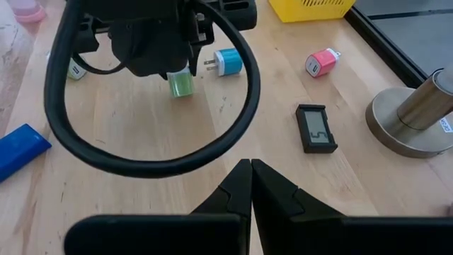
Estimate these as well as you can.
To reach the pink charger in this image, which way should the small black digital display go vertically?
up

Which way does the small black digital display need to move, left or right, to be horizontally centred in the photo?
left

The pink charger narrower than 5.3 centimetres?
yep

